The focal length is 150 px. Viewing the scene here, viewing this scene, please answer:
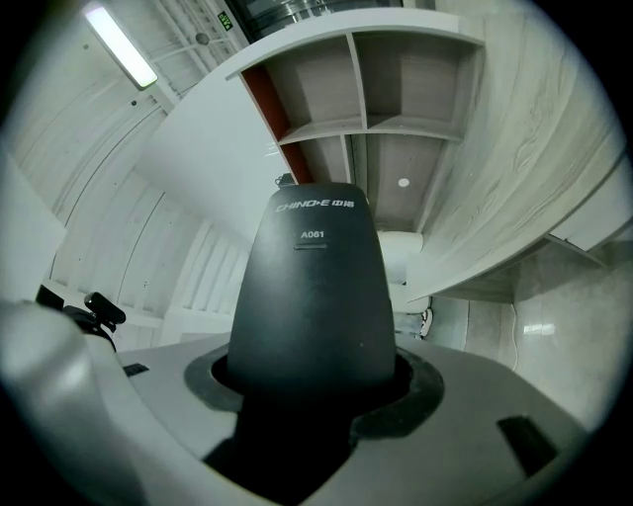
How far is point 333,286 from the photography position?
7.1 cm

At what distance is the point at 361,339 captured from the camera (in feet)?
0.192

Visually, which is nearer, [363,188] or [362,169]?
[362,169]

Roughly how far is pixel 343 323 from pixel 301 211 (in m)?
0.072

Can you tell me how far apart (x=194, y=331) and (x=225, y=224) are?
136.0 cm

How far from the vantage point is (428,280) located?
46.7 centimetres

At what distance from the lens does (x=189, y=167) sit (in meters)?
0.744

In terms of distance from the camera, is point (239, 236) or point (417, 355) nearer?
point (417, 355)

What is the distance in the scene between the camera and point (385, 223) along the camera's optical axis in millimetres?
860

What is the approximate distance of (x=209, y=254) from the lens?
67.78 inches

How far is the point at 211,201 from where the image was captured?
1.106 meters

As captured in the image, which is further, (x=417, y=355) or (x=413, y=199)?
(x=413, y=199)

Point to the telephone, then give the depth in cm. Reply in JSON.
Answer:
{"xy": [314, 297], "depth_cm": 6.9}

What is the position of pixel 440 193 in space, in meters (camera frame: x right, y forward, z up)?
(0.439, 0.405, 0.219)

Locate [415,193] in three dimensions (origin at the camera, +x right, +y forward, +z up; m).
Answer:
(0.472, 0.585, 0.292)

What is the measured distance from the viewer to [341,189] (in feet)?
0.336

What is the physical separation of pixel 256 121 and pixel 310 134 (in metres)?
0.289

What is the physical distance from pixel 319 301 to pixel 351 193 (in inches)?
3.07
